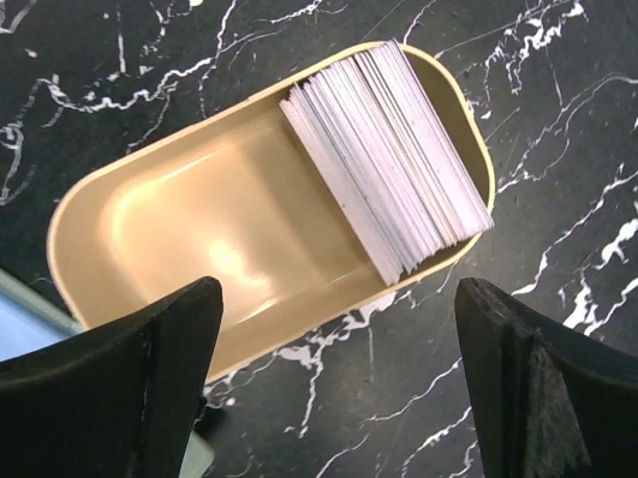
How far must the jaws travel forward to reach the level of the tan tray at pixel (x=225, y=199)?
0.081 m in the pointing direction.

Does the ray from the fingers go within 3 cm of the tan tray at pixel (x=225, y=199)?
no

